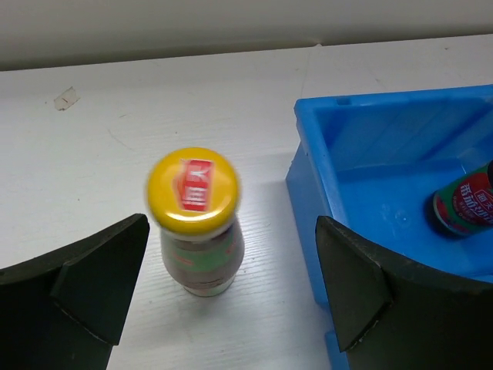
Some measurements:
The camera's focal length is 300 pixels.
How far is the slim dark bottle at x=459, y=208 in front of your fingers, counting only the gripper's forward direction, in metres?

Close to 0.075 metres.

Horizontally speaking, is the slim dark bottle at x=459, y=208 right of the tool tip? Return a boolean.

true

